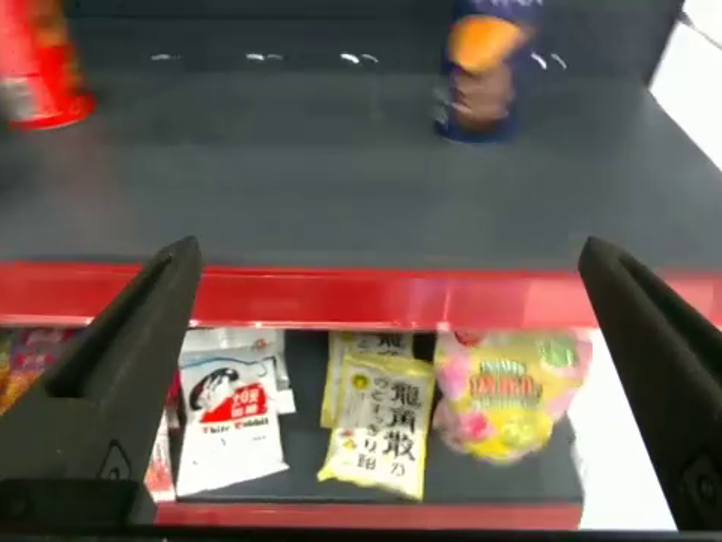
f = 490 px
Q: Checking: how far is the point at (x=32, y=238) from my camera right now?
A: 31.8 cm.
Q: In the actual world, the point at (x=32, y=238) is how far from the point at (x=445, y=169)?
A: 29.8 cm.
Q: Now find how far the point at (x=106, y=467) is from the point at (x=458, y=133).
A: 38.1 cm.
